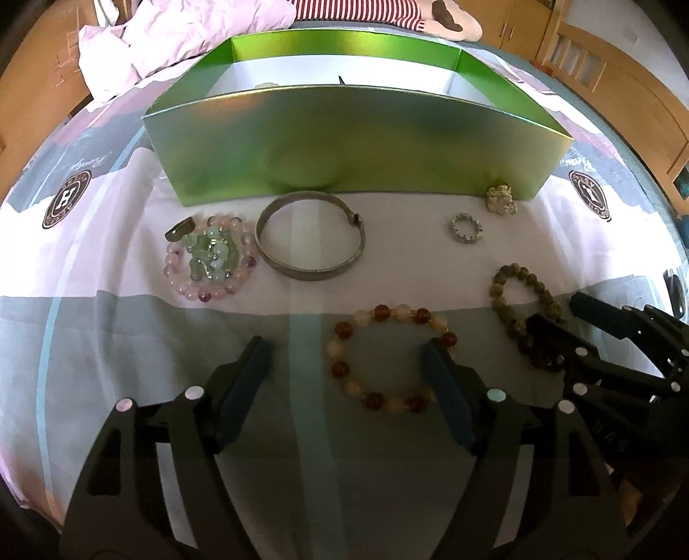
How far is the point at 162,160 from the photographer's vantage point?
0.112m

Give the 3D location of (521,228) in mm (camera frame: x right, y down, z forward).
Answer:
(132, -33, 164)

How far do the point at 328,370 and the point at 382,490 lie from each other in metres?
0.061

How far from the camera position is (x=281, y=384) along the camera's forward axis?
0.347ft

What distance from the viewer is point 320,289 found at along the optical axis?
0.129m

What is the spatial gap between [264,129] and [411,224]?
99 mm

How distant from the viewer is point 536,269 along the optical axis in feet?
0.483

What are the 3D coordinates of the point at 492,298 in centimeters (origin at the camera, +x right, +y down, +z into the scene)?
(8.4, 1.4, 13.4)

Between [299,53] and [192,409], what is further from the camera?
[299,53]

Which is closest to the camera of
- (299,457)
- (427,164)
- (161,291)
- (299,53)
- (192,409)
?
(192,409)

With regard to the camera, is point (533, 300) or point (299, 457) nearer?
point (299, 457)

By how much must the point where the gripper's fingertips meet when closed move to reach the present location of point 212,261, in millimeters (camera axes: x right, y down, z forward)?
(-71, -41, 0)

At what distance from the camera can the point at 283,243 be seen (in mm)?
141

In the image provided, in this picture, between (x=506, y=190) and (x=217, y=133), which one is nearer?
(x=217, y=133)

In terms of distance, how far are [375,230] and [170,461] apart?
164 mm

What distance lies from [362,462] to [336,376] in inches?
1.61

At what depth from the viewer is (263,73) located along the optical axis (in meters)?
0.228

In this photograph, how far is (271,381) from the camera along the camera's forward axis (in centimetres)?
10.6

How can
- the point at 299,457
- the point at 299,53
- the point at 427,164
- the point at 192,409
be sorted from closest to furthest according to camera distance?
the point at 192,409 < the point at 299,457 < the point at 427,164 < the point at 299,53

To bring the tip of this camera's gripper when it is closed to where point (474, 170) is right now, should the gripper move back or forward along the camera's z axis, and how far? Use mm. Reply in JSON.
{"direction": "forward", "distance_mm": 19}

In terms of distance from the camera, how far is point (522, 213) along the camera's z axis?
172 millimetres

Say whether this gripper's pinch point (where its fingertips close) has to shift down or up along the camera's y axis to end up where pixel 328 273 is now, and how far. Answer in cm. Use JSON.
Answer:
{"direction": "up", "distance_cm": 3.5}

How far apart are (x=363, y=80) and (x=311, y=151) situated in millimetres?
207

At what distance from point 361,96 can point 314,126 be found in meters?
0.028

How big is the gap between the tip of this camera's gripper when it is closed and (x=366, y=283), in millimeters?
32

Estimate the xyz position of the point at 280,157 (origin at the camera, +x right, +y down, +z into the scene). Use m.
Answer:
(-0.034, -0.062, 0.130)

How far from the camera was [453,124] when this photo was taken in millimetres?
119
